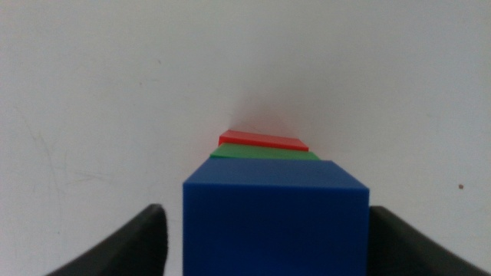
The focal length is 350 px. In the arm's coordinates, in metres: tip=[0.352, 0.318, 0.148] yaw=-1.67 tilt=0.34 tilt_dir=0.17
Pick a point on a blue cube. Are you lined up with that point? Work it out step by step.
Blue cube: pixel (274, 222)
Going straight down, the gripper lands at: (265, 229)
Offset right in the image ≈ 0.003 m
Offset up in the image ≈ 0.007 m
Image right, in the arm's axes = (cos(yaw), sin(yaw)) = (cos(-1.67), sin(-1.67)) = (-0.099, -0.995)
Image up, in the arm's axes = (-sin(yaw), cos(yaw)) = (0.995, -0.099)
Move = offset right × image right + offset up × image up = 0.003 × (-0.099, -0.995) + 0.007 × (0.995, -0.099) = (0.007, -0.004) m
New position = tip + move = (0.352, 0.318) + (0.007, -0.004) = (0.359, 0.314) m
Length of the move = √(0.007² + (-0.004)²) = 0.008 m
Lined up (within 0.02 m)? 0.008 < 0.02, so yes
